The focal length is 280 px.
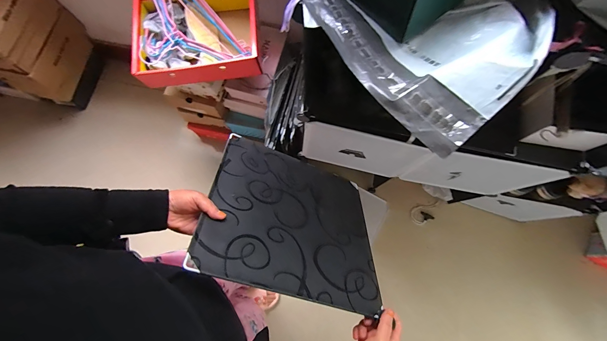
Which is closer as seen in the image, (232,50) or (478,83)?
(478,83)

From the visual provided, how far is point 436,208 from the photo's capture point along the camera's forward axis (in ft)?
4.585

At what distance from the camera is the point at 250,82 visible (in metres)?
1.054

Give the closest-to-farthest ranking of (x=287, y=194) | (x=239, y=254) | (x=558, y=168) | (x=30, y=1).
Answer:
(x=239, y=254) → (x=287, y=194) → (x=558, y=168) → (x=30, y=1)

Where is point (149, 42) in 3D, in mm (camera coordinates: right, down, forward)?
(-488, -407, 901)

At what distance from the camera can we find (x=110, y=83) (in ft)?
5.077

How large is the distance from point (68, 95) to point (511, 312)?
2.523 metres

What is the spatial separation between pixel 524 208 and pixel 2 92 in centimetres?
265.3

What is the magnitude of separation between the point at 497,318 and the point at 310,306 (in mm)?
999

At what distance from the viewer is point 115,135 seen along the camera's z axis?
5.374ft

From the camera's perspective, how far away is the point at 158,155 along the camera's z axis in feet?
5.488

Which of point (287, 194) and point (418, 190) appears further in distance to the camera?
point (418, 190)

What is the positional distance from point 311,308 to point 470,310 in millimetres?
872

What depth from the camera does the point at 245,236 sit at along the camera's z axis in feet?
1.551

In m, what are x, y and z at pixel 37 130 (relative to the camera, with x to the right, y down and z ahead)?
(-1.491, -0.227, 1.596)

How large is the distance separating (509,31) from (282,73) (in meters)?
0.934

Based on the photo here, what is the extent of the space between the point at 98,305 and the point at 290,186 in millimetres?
382

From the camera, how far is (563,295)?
4.693 ft

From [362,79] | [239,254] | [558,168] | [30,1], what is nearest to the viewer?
[362,79]

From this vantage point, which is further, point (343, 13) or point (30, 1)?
point (30, 1)

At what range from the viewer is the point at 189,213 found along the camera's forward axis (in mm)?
473

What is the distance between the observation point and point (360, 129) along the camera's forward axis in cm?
75.2

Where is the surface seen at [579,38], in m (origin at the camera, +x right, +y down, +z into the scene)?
(0.366, -0.175, 0.377)
